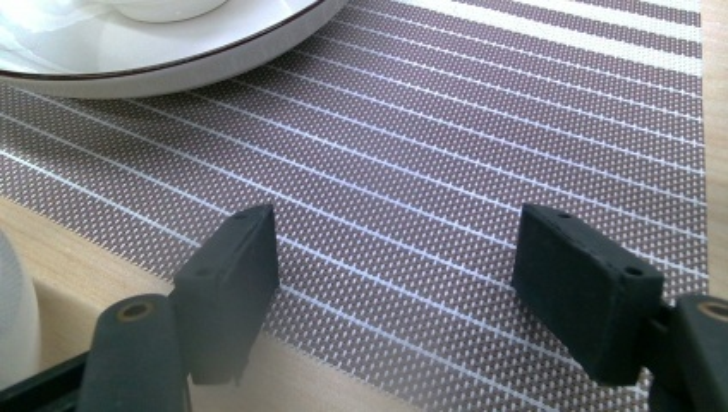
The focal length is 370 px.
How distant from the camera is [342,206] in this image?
0.389 ft

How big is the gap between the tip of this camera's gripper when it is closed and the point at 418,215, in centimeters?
1.0

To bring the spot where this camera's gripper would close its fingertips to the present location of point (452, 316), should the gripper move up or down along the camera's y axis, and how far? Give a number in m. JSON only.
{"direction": "down", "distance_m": 0.024}

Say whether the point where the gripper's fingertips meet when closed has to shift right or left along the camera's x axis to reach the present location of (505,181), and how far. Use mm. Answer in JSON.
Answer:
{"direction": "right", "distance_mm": 38}

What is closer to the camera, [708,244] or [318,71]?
[708,244]

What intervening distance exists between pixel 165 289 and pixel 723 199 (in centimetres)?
17.3

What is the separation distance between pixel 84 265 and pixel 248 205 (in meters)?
0.05

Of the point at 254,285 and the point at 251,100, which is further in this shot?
the point at 251,100

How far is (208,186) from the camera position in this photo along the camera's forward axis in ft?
0.41

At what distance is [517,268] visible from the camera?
3.98 inches

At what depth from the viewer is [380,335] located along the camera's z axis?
9.9cm

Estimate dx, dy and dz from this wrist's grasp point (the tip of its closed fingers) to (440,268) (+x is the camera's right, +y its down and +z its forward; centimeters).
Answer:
(1.3, 1.2, -0.5)

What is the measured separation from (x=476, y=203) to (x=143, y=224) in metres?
0.10

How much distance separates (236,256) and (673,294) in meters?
0.12

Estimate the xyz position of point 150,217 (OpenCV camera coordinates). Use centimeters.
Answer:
(-6.7, 0.4, 11.8)

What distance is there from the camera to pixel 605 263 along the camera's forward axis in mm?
63

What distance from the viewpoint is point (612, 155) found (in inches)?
5.01

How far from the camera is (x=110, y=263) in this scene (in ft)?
0.36

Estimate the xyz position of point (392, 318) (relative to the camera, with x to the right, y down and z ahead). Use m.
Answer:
(0.008, 0.031, 0.101)

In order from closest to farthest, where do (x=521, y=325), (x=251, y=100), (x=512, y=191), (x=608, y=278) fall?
1. (x=608, y=278)
2. (x=521, y=325)
3. (x=512, y=191)
4. (x=251, y=100)

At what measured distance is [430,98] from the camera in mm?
142

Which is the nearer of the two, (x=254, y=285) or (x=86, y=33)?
(x=254, y=285)

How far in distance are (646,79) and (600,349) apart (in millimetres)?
131

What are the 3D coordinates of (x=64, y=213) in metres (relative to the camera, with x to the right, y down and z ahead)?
(-0.096, 0.003, 0.119)

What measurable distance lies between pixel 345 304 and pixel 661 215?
0.10 metres

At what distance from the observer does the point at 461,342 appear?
9.7cm

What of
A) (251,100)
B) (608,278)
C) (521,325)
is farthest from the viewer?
(251,100)
